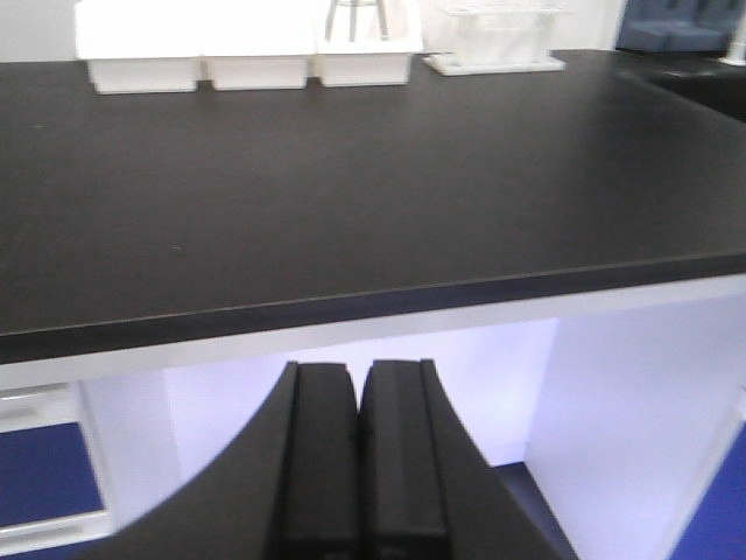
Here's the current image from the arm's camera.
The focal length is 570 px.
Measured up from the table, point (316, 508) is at 16.7 centimeters.
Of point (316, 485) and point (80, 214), point (316, 485) is higher.
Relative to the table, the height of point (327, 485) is 16.6 centimeters.
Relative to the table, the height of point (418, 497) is 17.0 centimeters.
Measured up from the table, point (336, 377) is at 16.0 centimeters.
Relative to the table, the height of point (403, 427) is 16.6 centimeters.
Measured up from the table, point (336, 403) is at 16.1 centimeters.
